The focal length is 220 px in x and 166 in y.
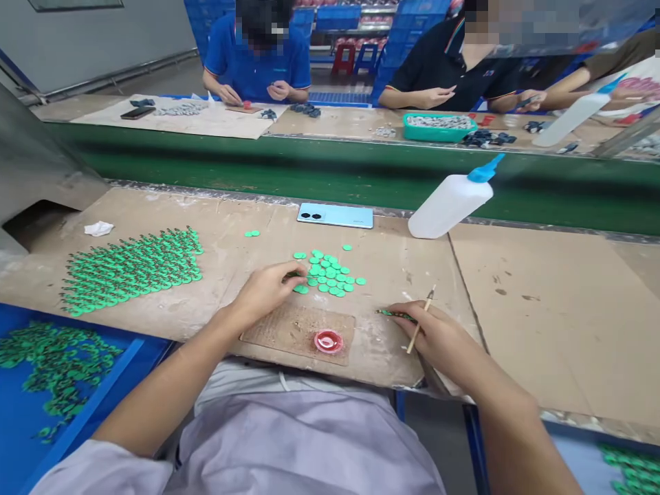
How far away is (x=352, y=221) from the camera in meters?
0.486

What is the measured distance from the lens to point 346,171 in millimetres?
631

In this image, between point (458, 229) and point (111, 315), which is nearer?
point (111, 315)

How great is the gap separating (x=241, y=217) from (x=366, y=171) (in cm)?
39.6

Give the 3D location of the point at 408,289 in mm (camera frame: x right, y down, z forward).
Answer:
(128, 95, 414)

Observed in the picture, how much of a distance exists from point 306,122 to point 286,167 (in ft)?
1.282

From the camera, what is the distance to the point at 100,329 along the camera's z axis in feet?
1.427

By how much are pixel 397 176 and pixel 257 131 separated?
20.78 inches

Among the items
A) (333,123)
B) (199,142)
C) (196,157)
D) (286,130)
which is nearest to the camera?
(196,157)

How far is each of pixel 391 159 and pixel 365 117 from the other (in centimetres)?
39.2

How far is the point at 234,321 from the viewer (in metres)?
0.263

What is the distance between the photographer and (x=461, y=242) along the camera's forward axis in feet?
1.657

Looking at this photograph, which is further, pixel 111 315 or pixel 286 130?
pixel 286 130

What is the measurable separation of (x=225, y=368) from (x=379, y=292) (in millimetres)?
382

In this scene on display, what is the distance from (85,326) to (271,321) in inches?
21.30

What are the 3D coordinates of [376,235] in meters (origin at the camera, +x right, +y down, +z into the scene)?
(0.091, -0.034, 0.486)

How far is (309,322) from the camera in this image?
0.342m

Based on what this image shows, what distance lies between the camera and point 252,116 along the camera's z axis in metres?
0.827

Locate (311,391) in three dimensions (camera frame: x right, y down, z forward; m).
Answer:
(-0.034, 0.334, 0.384)

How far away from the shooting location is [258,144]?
0.677 metres

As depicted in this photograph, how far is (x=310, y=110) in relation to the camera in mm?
881

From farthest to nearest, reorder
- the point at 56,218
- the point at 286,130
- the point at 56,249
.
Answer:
the point at 286,130, the point at 56,218, the point at 56,249

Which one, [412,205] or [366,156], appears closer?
[412,205]
